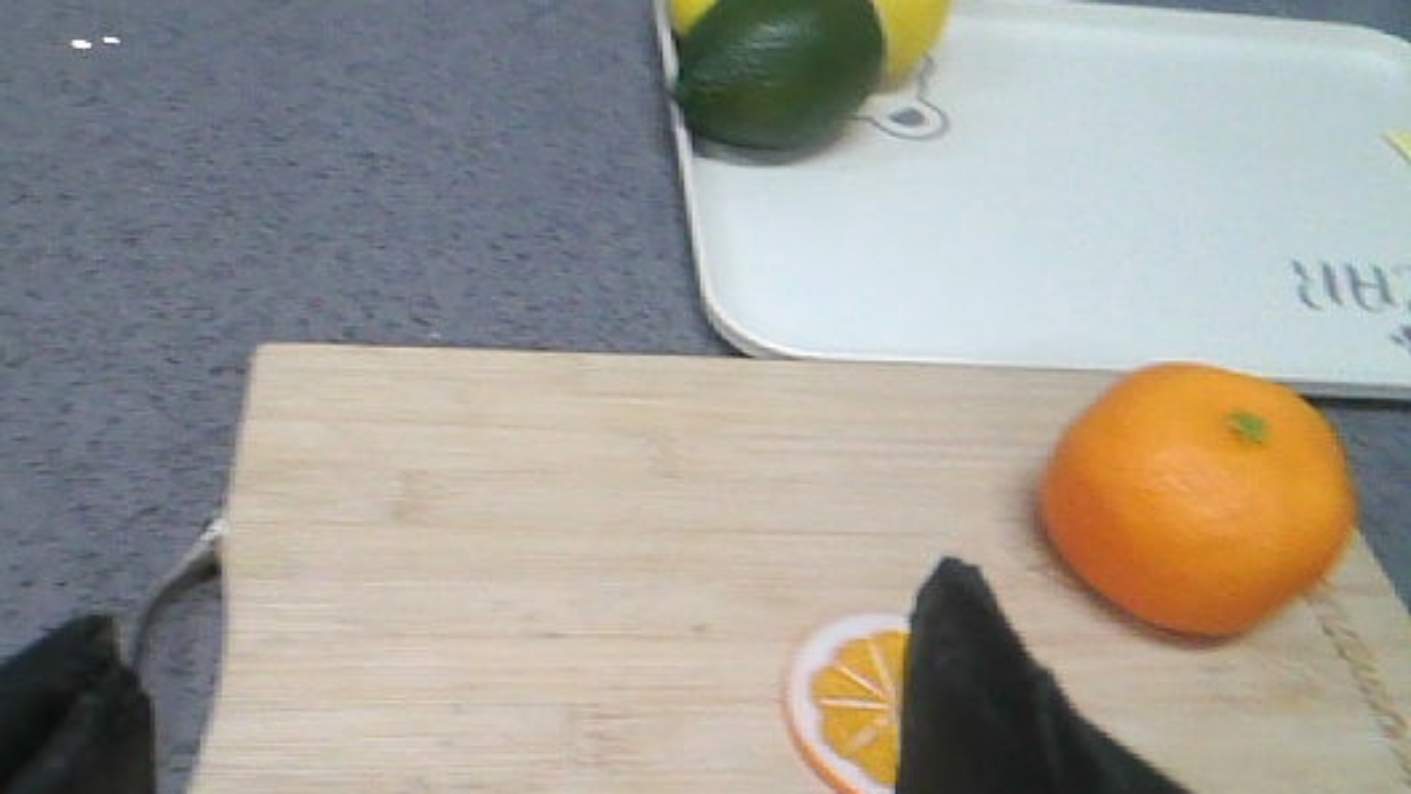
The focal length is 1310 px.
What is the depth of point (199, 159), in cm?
48.6
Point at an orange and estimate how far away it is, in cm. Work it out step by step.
Position in the image: (1195, 498)
Edges: (1102, 597), (1300, 399)
Apparent size = sqrt((1300 - 1102)**2 + (597 - 399)**2) = 280 px
Actual size ~ 7.2 cm
Distance from the camera = focal length * actual size / apparent size = 1310 * 7.2 / 280 = 33.7 cm
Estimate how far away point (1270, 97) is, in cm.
60.4
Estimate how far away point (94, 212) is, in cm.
45.6
